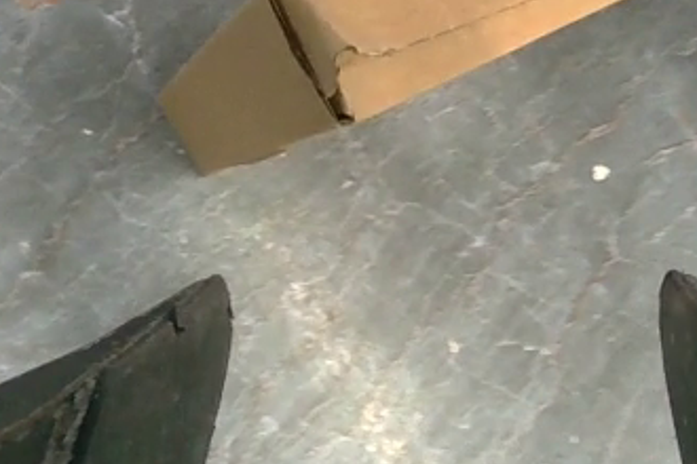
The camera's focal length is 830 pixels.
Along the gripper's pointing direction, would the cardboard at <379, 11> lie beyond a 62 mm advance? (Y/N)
N

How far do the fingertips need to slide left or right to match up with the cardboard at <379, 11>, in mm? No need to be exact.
11 mm to the left

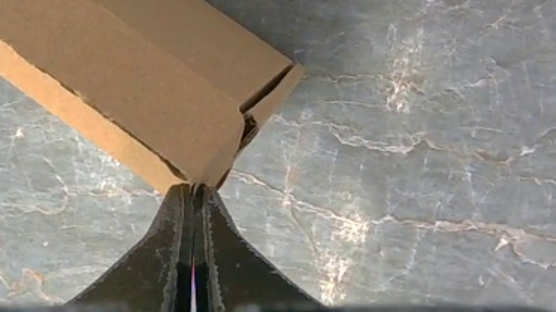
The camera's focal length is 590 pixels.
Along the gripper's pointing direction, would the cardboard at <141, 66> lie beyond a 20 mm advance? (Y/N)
Y

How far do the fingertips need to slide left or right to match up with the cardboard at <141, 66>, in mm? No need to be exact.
14 mm to the left

